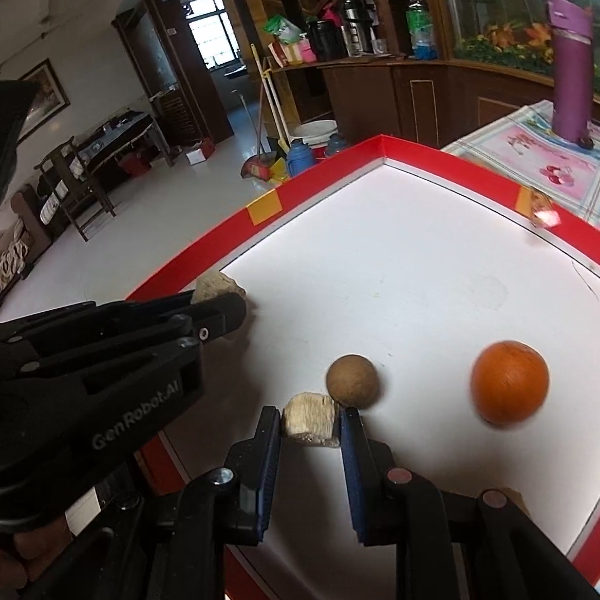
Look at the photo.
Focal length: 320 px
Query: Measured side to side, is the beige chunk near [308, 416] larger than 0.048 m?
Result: no
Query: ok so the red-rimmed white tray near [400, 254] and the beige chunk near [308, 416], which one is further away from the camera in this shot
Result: the red-rimmed white tray
